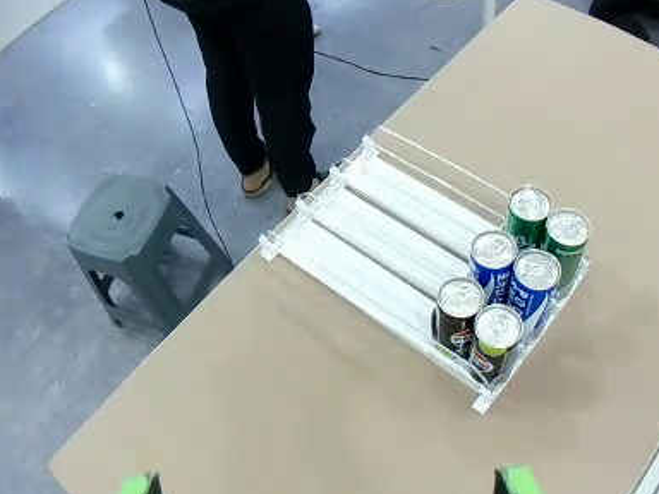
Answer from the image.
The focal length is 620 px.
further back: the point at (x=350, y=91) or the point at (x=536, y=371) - the point at (x=350, y=91)
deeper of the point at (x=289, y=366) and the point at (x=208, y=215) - the point at (x=208, y=215)
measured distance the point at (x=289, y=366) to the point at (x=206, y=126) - 171 centimeters
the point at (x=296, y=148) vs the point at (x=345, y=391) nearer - the point at (x=345, y=391)
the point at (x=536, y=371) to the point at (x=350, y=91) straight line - 175 centimeters
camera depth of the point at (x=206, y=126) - 231 centimeters
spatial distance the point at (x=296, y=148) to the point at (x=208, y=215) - 50 centimeters
